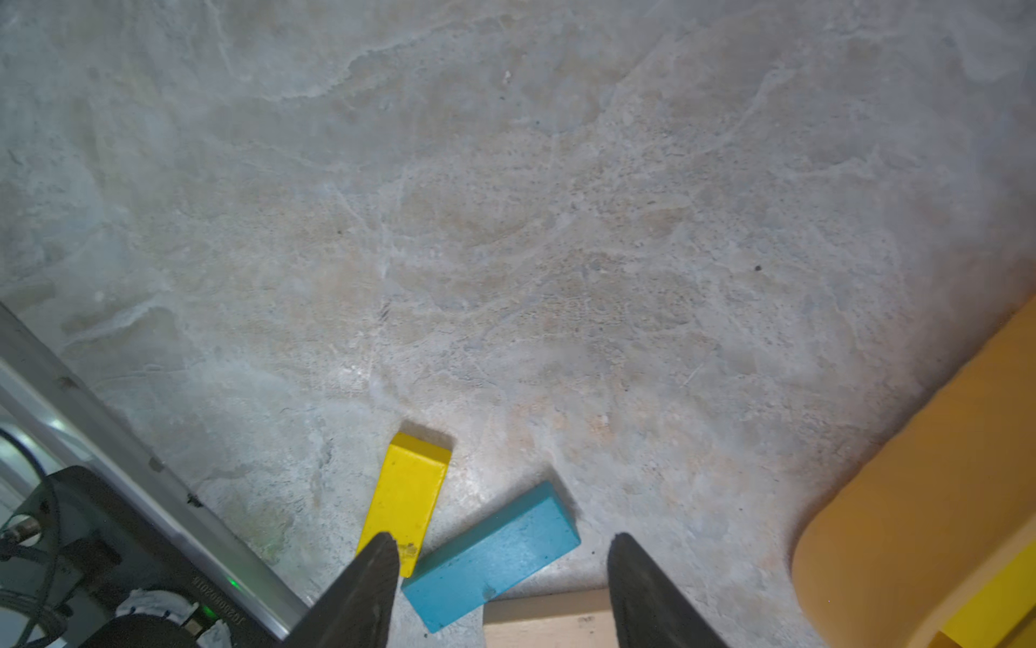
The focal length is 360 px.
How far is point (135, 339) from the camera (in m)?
0.17
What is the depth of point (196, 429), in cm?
18.0
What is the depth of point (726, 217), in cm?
16.7
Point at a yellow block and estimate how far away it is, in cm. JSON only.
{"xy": [415, 464], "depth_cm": 16.7}
